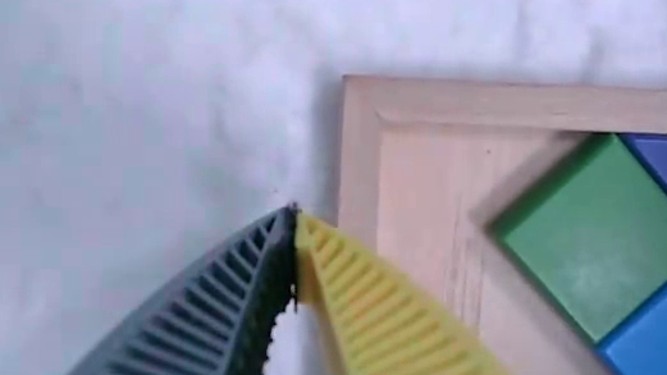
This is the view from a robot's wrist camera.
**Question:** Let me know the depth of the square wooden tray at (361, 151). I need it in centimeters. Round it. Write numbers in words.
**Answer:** twelve centimetres

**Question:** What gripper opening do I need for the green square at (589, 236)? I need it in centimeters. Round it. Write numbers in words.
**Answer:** three centimetres

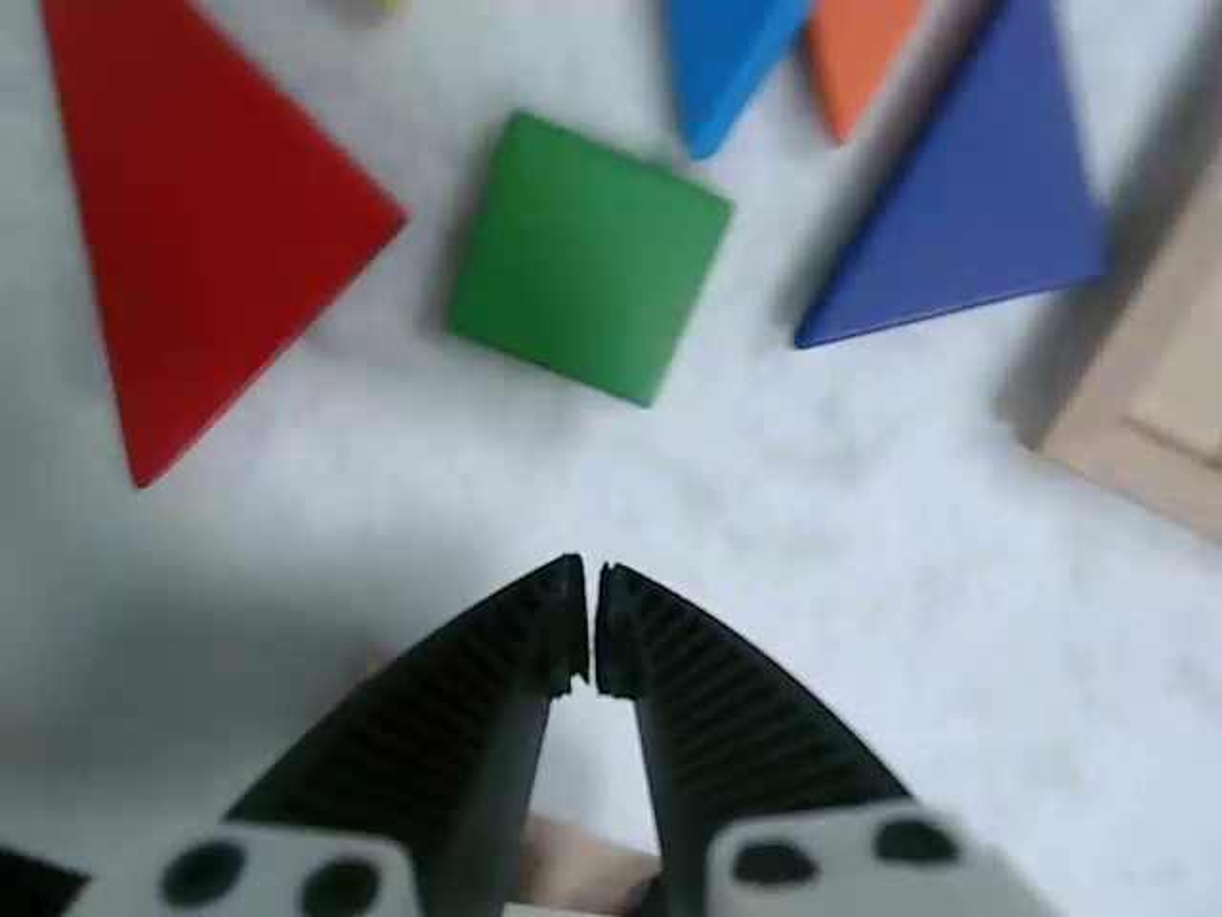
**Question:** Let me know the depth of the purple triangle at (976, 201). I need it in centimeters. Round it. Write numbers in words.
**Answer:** thirteen centimetres

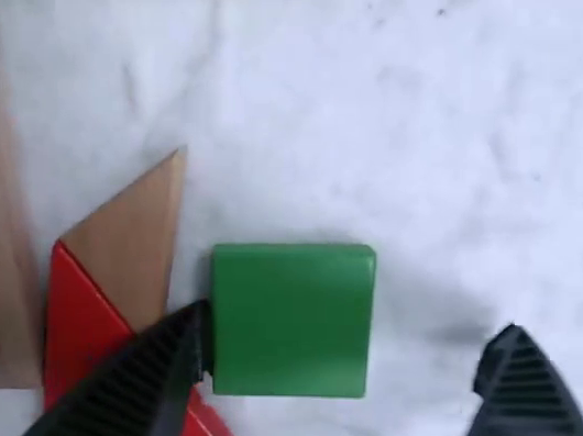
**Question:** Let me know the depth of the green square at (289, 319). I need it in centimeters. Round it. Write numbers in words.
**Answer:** ten centimetres

